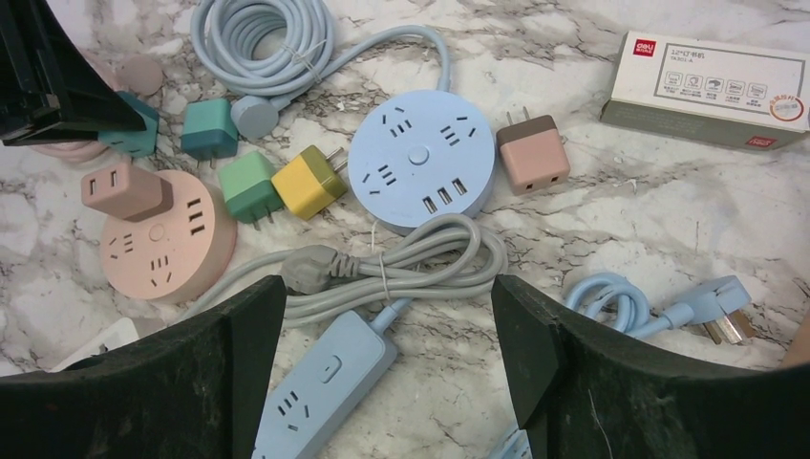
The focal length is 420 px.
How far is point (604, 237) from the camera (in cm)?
28.6
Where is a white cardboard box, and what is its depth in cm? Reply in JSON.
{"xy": [711, 91], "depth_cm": 26.2}
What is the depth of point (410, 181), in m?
0.296
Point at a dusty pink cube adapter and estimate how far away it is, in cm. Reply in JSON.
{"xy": [124, 189], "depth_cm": 29.1}
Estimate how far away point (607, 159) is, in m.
0.299
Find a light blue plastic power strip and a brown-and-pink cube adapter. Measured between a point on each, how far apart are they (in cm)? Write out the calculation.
Light blue plastic power strip: pixel (329, 378), depth ≈ 27.0 cm
Brown-and-pink cube adapter: pixel (531, 154), depth ≈ 28.5 cm
Gap across the image ≈ 20.2 cm
Depth gap = 28.5 − 27.0 = 1.5 cm
Straight-line distance = √(gap across the image² + depth gap²) = √(20.2² + 1.5²) = 20.3 cm
